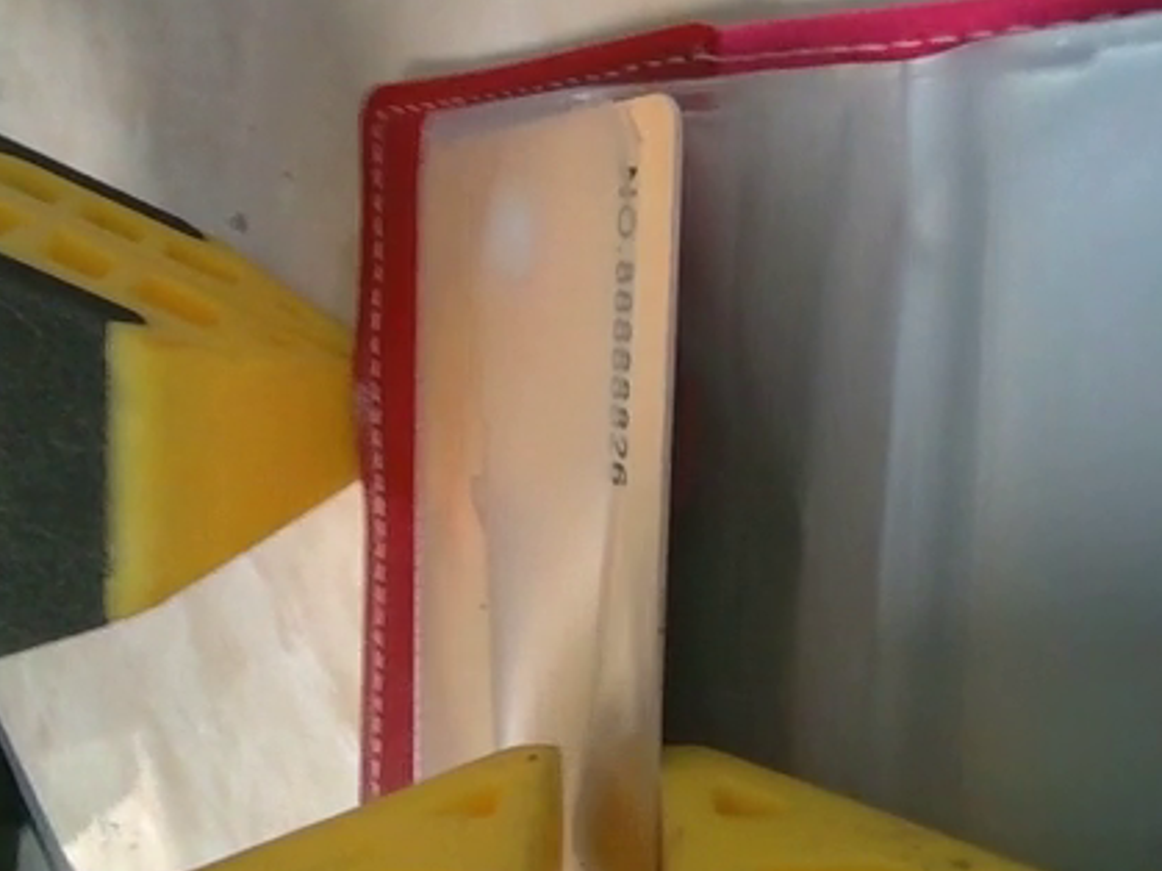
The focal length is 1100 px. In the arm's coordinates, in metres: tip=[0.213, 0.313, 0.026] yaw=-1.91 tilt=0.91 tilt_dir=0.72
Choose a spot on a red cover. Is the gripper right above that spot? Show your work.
Red cover: pixel (930, 26)
Where the gripper would land: (609, 798)
Offset right in the picture ≈ 0.021 m
Offset up in the picture ≈ 0.064 m
Picture right, in the arm's axes = (cos(yaw), sin(yaw)) = (cos(-1.91), sin(-1.91)) = (-0.333, -0.943)
Picture up, in the arm's axes = (-sin(yaw), cos(yaw)) = (0.943, -0.333)
Move = offset right * picture right + offset up * picture up = 0.021 * (-0.333, -0.943) + 0.064 * (0.943, -0.333) = (0.053, -0.041) m
New position = tip + move = (0.213, 0.313) + (0.053, -0.041) = (0.266, 0.272) m
Distance to move = sqrt(0.053^2 + (-0.041)^2) = 0.067 m
Lined up (within 0.02 m)? 0.067 >= 0.02, so no
